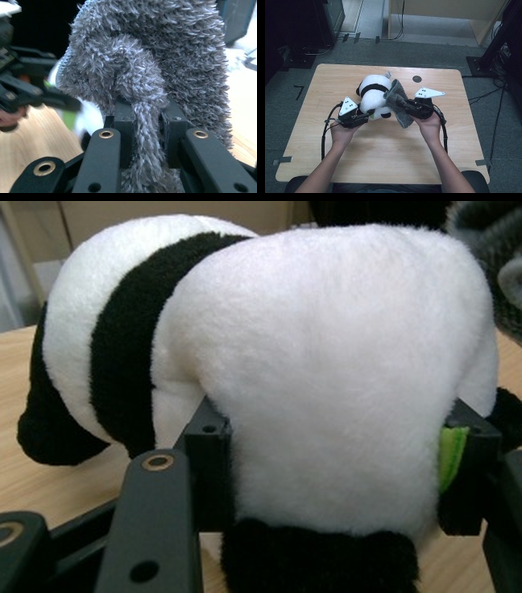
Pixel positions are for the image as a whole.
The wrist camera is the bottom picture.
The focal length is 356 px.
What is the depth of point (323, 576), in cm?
7.1
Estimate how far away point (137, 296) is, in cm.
10.0
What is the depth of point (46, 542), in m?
0.059
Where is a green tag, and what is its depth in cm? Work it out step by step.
Pixel: (452, 455)
Opposite edges: (441, 494), (456, 428)
Size in the image = √((456 − 441)² + (494 − 428)²) = 68 px
True size ≈ 1.5 cm
Distance = focal length × true size / size in the image = 356 × 1.5 / 68 = 7.9 cm
